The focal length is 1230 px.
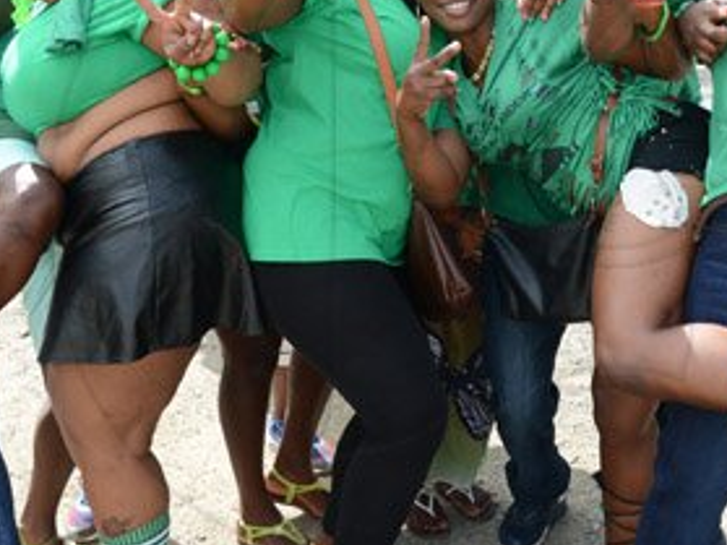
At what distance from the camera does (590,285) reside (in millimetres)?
2835

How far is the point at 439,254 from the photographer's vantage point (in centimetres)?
293

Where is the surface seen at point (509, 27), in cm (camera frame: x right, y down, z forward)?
(33, -56, 274)

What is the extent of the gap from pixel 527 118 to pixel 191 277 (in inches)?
32.9

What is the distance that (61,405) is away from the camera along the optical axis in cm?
295

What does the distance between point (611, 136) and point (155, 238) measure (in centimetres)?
104

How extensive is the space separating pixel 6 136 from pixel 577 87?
137 centimetres

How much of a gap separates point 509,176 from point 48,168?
1.08 metres

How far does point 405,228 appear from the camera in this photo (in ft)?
9.44

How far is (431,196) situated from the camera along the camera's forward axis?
9.18 feet

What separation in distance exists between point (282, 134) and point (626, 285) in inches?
32.7

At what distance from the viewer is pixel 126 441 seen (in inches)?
117

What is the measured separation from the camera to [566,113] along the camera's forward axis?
107 inches

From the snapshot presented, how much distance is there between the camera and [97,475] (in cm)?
299

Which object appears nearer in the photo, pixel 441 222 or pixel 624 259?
pixel 624 259

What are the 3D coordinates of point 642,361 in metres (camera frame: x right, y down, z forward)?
(0.57, 0.18, 2.49)

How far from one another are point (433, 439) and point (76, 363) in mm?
826

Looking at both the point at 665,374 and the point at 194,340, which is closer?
the point at 665,374

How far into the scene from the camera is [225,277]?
2.86m

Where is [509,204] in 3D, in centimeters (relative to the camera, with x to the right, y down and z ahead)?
(36, -17, 298)
